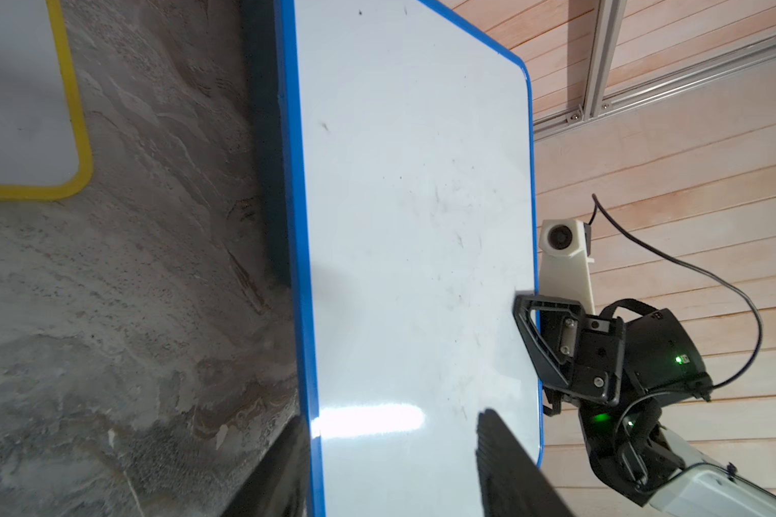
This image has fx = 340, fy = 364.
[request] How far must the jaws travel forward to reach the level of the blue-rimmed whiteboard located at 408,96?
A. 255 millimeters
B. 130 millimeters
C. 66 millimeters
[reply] B
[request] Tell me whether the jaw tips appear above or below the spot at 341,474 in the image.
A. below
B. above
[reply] B
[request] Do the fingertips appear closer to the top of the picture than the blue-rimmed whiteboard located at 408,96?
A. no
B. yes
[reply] A
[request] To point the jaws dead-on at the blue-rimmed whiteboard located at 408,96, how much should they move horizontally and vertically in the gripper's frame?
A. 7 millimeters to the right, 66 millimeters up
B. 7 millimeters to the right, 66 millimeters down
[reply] A
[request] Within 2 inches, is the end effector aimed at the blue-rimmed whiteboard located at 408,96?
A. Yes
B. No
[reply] B
